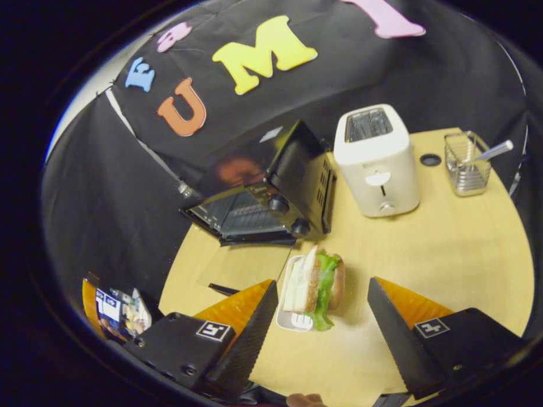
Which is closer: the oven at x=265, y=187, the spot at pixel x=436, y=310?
The spot at pixel x=436, y=310
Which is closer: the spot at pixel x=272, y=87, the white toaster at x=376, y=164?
The white toaster at x=376, y=164
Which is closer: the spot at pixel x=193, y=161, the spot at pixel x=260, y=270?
The spot at pixel x=260, y=270
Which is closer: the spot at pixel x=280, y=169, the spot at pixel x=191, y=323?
The spot at pixel x=191, y=323
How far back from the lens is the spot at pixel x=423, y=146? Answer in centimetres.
About 38.7 centimetres
